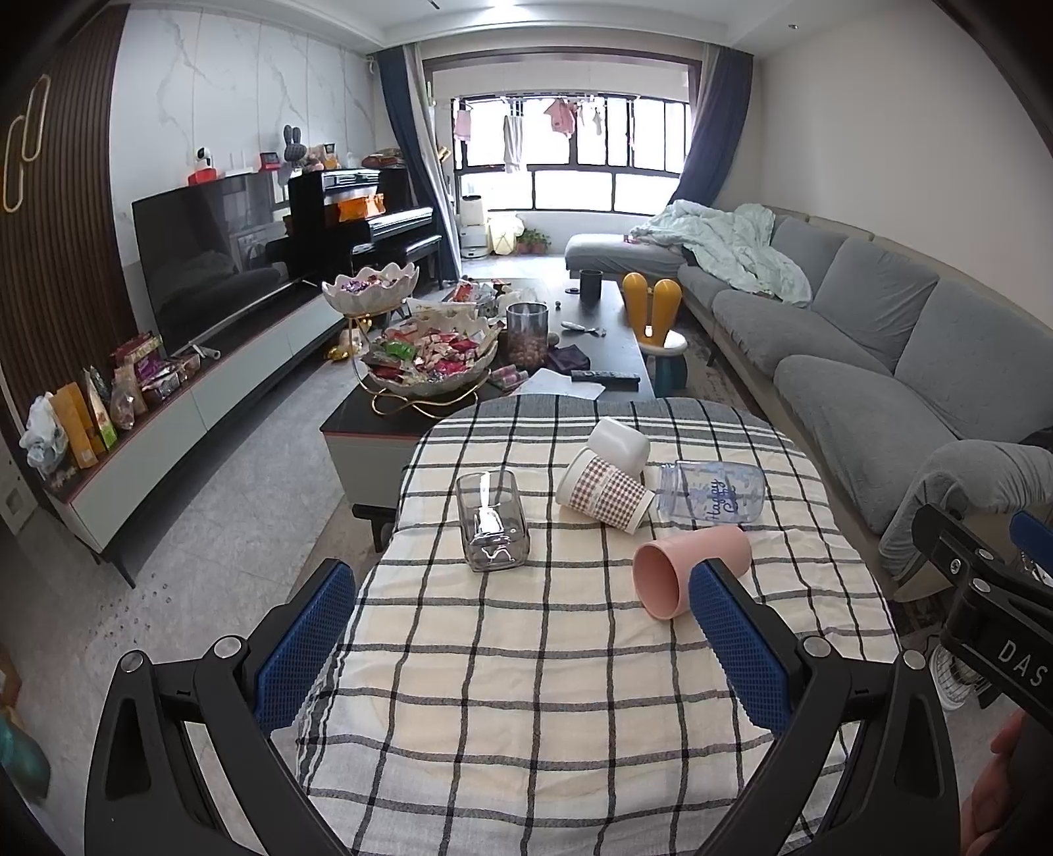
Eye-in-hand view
I need the actual distance from the pink plastic cup near column 663, row 587 to the jar near column 528, row 319, not the on-screen one. I need it in centimeters. Roughly is fine.
69 cm

For a two-finger grasp, how wide is the houndstooth paper cup near column 593, row 486? I need it in centimeters. Roughly is fine.
6 cm

As seen in the photo, which lies farther from the camera: the houndstooth paper cup near column 593, row 486 or the pink plastic cup near column 663, row 587?
The houndstooth paper cup

